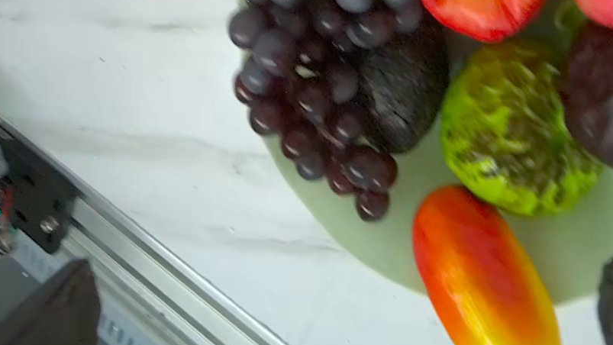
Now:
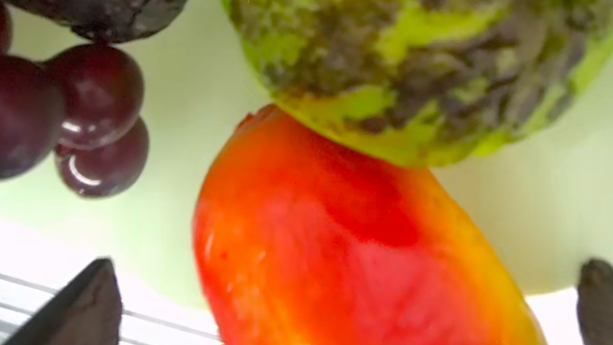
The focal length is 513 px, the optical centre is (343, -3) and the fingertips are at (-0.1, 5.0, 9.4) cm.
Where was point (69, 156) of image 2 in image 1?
[363, 197]
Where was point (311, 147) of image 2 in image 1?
[466, 198]
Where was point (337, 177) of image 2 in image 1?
[474, 209]
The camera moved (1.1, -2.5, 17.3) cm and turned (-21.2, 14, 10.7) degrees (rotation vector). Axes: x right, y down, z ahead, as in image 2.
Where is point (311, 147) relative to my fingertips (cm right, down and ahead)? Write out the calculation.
Match in image 1: (466, 198)
Lens distortion: small, but non-square pixels can throw off triangulation
Depth by eye ~ 7.9 cm
Right of the camera = (x - centre x) * depth / focal length = (311 - 343) * 7.9 / 513 = -0.5 cm
Down from the camera = (y - centre y) * depth / focal length = (147 - (-3)) * 7.9 / 513 = 2.3 cm
From the fingertips = (right, down, depth) - fingertips = (-0.5, 2.3, 7.9) - (-0.1, 5.0, 9.4) = (-0.4, -2.7, -1.5) cm
Is that point where the fingertips would close? no
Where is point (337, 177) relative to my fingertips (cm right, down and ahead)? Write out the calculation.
Match in image 1: (474, 209)
Lens distortion: small, but non-square pixels can throw off triangulation
Depth by eye ~ 7.7 cm
Right of the camera ~ -0.1 cm
Down from the camera ~ 2.5 cm
From the fingertips = (right, down, depth) - fingertips = (-0.1, 2.5, 7.7) - (-0.1, 5.0, 9.4) = (0.0, -2.5, -1.7) cm
Is that point where the fingertips would close? no
